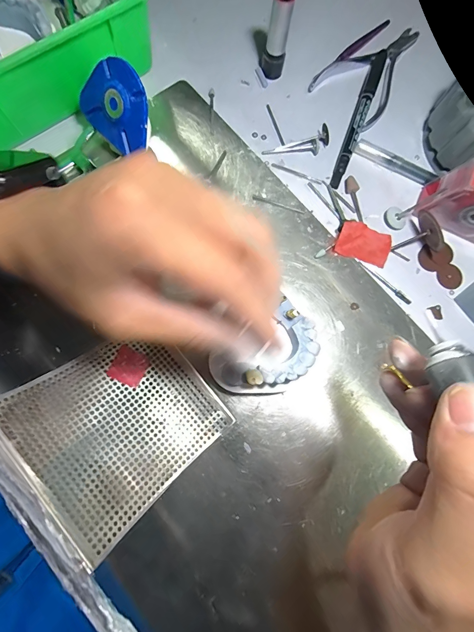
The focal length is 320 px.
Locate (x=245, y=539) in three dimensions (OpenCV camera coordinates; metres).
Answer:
(0.005, 0.145, 0.207)

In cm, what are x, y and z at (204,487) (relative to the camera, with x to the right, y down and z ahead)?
(-2.1, 11.4, 21.1)

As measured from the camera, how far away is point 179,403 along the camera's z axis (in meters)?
0.214

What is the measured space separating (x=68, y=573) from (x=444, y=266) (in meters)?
0.292

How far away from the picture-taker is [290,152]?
0.879ft

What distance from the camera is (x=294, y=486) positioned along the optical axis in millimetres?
215

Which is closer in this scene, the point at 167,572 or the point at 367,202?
the point at 167,572

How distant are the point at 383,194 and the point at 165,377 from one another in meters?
0.228

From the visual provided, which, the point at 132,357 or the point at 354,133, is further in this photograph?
the point at 354,133

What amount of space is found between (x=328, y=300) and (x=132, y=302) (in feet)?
0.516

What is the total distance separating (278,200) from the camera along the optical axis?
25.9cm

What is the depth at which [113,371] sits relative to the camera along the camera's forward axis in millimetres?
209

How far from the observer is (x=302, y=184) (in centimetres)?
26.3

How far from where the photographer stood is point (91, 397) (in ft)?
0.646

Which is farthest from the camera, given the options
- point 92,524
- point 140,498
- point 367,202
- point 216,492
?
point 367,202

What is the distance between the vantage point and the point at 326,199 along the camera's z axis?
26.1cm

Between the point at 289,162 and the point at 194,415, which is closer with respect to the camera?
the point at 194,415

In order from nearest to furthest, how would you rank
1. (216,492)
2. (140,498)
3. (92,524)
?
(92,524) < (140,498) < (216,492)

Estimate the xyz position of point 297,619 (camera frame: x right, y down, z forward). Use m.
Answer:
(0.038, 0.189, 0.199)

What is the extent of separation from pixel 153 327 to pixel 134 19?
232 millimetres

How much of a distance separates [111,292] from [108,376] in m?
0.097

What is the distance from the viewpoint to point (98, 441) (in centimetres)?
18.6

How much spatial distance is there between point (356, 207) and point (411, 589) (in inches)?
9.55
